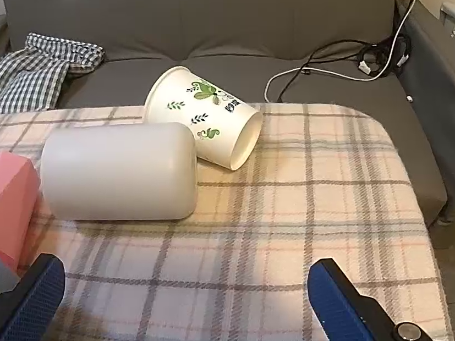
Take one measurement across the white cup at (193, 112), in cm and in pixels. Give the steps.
Actual size: about 9.8 cm
Edges: (152, 87), (252, 148)
Size in the image = sqrt((252 - 152)^2 + (148 - 87)^2) = 117 px
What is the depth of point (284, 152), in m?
0.292
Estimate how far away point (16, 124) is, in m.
0.386
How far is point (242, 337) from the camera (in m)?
0.182
